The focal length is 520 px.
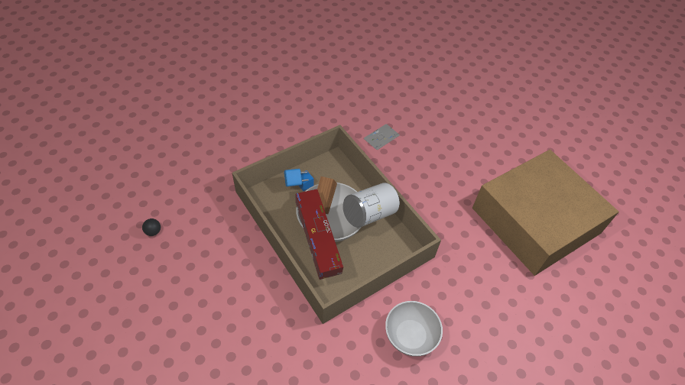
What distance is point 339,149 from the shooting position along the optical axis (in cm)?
136.7

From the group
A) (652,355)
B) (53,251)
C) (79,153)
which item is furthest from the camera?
(79,153)

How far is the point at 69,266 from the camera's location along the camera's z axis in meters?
1.13

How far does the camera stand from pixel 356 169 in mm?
1328

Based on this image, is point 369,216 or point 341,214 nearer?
point 369,216

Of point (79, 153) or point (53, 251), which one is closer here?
point (53, 251)

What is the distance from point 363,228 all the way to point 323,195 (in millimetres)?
126

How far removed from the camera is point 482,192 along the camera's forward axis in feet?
3.98

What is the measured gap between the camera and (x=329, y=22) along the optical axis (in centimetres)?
169.5

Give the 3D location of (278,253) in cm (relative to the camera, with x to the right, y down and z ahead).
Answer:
(-14.1, 13.4, 115.4)

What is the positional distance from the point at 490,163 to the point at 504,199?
0.21 meters

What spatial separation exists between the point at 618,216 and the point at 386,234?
58.0cm

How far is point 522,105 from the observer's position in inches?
59.20

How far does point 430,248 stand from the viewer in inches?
44.50

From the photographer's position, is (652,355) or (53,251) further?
(53,251)

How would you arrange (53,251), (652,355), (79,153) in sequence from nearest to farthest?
(652,355), (53,251), (79,153)

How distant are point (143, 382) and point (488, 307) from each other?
712mm

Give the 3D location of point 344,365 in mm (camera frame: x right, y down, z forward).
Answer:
(4, 342, 1033)

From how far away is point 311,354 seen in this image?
1044 millimetres

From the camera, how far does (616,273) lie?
1.19m

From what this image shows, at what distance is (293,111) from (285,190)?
0.909ft

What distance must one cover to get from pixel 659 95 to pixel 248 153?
1219 millimetres

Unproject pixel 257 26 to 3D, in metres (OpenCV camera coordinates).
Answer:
(-0.271, -0.529, 1.666)
